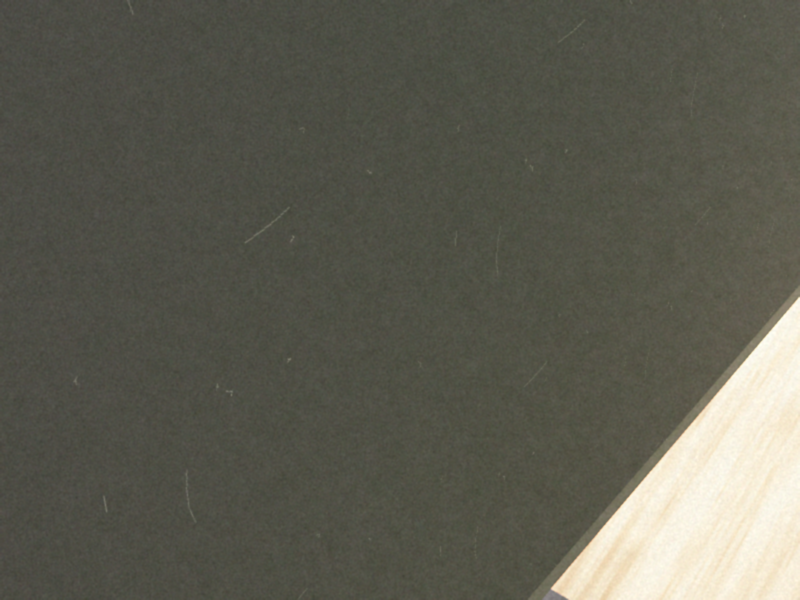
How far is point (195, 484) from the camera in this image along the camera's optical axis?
0.707 ft

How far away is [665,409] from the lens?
0.434m

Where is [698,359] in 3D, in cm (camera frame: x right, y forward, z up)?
(10.8, 44.4, -2.1)

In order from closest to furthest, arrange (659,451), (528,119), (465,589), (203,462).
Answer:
1. (203,462)
2. (528,119)
3. (465,589)
4. (659,451)

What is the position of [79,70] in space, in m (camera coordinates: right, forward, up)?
(-0.041, 0.158, 0.029)

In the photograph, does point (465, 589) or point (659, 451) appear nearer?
point (465, 589)

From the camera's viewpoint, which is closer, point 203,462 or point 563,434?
point 203,462

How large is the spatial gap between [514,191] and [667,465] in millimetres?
350

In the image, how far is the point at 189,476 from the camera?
213 millimetres

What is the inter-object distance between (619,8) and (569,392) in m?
0.115

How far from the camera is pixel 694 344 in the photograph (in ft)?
1.420

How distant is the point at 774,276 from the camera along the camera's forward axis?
48.7 cm

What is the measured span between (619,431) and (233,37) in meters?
0.255

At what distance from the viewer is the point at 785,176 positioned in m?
0.445

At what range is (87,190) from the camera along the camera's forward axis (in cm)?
16.8

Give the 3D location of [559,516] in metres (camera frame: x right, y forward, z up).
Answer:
(0.050, 0.384, -0.068)

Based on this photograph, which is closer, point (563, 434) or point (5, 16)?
point (5, 16)

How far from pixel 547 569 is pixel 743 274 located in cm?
13.5

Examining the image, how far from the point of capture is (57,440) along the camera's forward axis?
182 millimetres

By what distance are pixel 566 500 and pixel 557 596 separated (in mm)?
144

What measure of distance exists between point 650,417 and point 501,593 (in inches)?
3.61

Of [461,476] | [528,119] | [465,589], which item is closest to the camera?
[528,119]

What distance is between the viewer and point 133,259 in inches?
7.10
